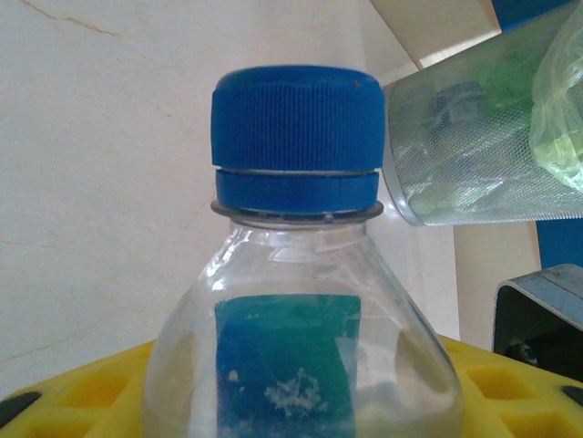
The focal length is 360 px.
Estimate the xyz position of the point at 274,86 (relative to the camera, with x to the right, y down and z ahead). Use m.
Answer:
(-0.003, -0.023, 0.063)

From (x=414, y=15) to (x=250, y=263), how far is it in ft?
1.987

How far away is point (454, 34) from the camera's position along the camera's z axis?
58.4 centimetres

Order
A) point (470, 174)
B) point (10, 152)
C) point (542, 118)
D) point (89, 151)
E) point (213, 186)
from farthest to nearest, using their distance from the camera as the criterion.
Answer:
point (470, 174)
point (542, 118)
point (213, 186)
point (89, 151)
point (10, 152)

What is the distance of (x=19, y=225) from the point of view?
0.155 meters

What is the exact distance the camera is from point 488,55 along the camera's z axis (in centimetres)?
38.5

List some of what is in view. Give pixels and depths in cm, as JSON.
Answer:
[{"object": "blue cap", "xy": [296, 119], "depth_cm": 6.3}, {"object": "bin", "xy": [483, 146], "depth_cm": 37.3}]

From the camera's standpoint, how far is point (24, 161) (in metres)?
0.159

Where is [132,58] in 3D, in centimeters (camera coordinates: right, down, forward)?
(-9.3, -9.3, 20.7)

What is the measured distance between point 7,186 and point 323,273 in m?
0.155

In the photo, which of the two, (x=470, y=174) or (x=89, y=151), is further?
(x=470, y=174)

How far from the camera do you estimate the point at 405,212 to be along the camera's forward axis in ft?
1.549

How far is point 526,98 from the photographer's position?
0.338 m

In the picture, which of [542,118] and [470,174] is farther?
[470,174]

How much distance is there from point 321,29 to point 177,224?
28.1cm

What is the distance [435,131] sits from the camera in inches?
15.85

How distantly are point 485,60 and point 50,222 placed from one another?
1.400 ft

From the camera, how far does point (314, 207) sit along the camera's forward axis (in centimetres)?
6.8
